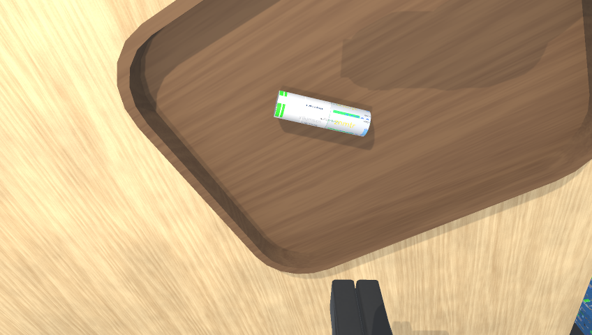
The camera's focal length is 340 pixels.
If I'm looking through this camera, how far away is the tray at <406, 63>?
8.9 inches.
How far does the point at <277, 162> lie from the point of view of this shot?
10.5 inches.
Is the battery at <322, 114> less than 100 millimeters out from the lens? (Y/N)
N.
